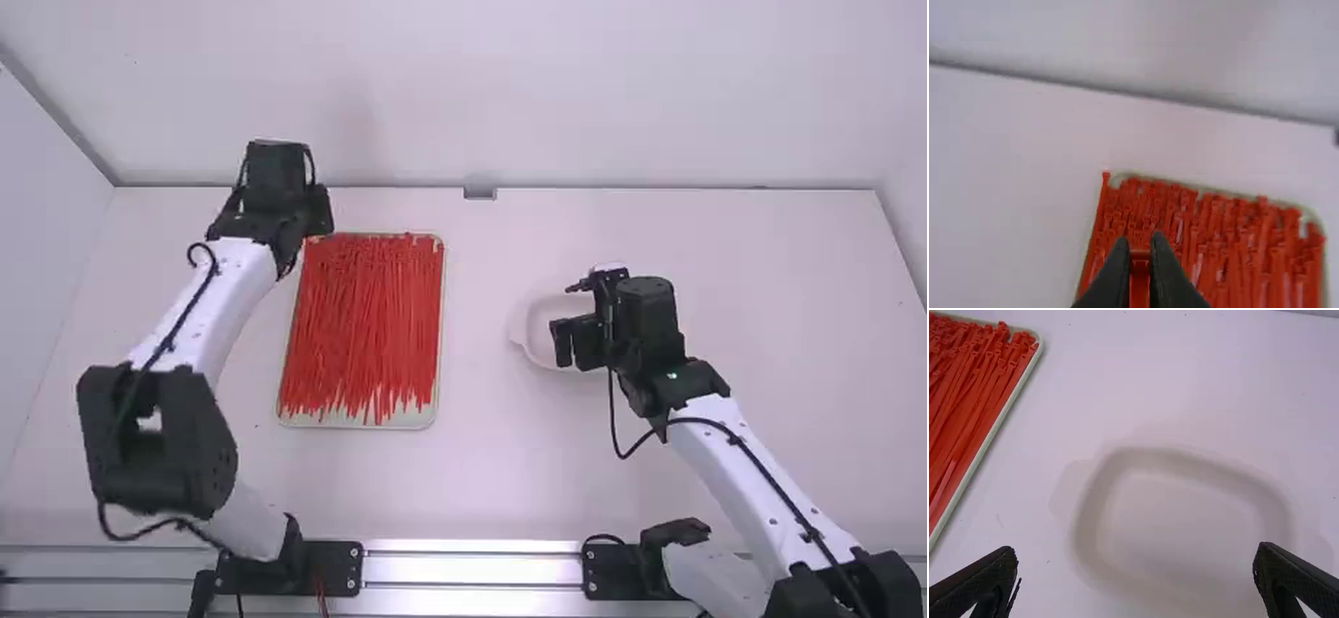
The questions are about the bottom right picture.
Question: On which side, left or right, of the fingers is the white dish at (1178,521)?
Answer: Right

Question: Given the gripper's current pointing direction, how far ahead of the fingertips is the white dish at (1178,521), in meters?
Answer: 0.132 m

